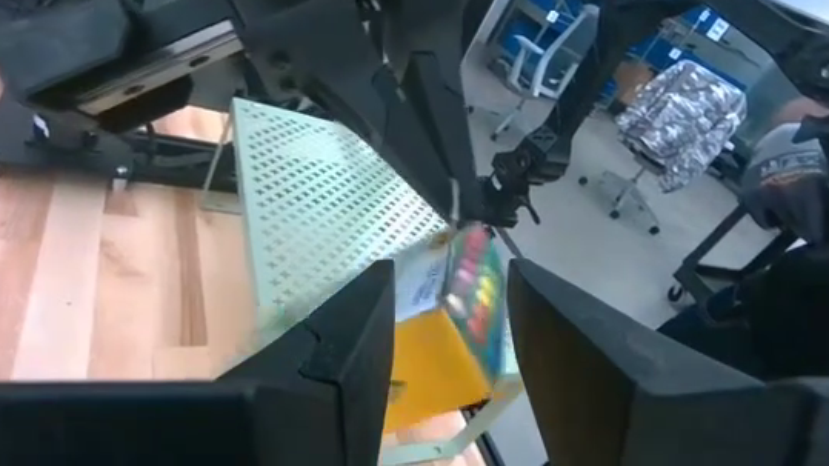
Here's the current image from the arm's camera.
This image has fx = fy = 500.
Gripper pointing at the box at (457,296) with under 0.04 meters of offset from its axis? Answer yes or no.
Yes.
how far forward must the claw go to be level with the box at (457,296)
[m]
0.022 meters or so.
